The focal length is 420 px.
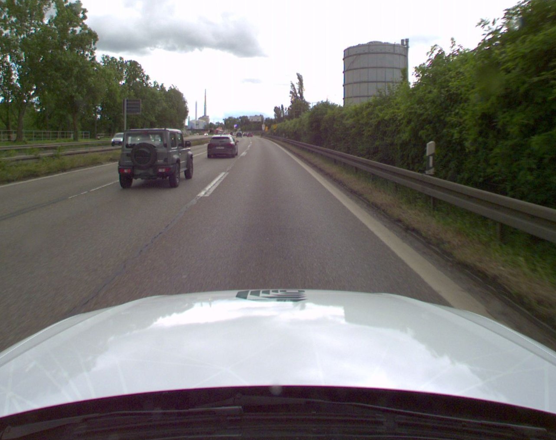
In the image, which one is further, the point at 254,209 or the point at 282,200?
the point at 282,200

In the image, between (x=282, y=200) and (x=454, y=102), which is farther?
(x=282, y=200)

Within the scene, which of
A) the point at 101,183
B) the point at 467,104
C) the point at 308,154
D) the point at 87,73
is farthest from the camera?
the point at 87,73

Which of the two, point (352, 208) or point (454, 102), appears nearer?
point (454, 102)

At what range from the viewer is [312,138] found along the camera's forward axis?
2726 cm

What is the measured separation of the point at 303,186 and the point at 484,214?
711 centimetres

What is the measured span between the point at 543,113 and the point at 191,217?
5.63m

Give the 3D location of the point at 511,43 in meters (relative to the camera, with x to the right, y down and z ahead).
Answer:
(2.70, -2.00, 4.64)

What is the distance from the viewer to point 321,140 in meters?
25.7

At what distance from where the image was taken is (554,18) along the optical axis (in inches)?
157

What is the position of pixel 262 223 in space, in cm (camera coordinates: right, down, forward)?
(-27, 1, 728)

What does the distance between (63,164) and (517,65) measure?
697 inches

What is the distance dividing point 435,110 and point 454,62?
90 centimetres

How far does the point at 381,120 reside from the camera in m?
11.6

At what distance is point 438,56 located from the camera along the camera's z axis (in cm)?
797

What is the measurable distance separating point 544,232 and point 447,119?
11.4 feet

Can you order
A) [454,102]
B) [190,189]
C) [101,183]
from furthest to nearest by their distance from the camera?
[101,183], [190,189], [454,102]

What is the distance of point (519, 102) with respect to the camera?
5.33 meters

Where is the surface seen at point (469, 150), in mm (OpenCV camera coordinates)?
(3276, -1200, 7236)

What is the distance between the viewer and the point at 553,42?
4.08 m

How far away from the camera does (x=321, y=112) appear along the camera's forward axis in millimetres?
24731

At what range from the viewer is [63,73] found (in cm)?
3709

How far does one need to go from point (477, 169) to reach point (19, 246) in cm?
688
